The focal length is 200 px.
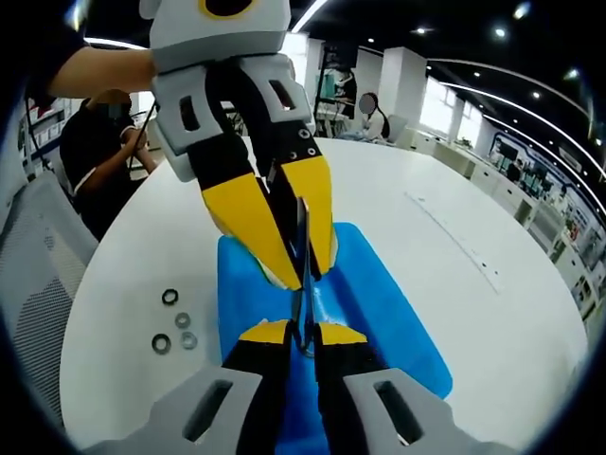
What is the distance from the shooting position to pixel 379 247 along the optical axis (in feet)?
0.798

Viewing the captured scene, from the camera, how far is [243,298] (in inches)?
6.25

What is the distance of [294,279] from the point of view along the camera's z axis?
70mm

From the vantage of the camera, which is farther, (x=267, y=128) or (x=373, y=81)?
(x=373, y=81)

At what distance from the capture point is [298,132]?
0.261 ft

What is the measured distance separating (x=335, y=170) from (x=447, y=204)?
0.288 meters

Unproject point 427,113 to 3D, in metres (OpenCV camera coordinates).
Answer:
(2.939, -2.837, 3.498)

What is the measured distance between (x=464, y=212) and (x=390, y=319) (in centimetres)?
43.0

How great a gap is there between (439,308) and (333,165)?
0.389m

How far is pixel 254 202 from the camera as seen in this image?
2.64 inches

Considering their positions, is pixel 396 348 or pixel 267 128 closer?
pixel 267 128

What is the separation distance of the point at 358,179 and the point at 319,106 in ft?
6.392

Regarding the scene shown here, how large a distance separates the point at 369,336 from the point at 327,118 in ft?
7.423

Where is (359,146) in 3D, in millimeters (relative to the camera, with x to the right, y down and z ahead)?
(207, -323, 690)

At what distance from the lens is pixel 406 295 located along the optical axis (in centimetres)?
18.6

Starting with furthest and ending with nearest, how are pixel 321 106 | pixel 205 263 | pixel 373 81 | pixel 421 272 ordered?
pixel 373 81 → pixel 321 106 → pixel 421 272 → pixel 205 263

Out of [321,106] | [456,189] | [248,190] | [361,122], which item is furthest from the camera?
[361,122]

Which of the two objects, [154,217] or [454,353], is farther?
[154,217]

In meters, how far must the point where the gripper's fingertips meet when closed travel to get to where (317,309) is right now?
0.040

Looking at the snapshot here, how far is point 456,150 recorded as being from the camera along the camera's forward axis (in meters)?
2.111

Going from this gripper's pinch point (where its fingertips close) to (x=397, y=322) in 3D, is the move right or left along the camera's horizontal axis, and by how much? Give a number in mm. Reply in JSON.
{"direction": "right", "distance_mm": 62}

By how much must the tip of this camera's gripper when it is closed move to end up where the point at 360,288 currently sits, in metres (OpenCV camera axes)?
(0.045, -0.012, 0.041)

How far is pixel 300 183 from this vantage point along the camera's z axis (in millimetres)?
75

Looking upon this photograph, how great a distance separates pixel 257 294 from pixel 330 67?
204.2cm

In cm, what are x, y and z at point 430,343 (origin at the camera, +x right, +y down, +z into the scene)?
(7.9, 7.0, 9.3)

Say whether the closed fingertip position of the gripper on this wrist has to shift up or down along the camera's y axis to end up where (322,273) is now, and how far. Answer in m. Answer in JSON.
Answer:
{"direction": "up", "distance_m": 0.046}

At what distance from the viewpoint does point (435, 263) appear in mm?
229
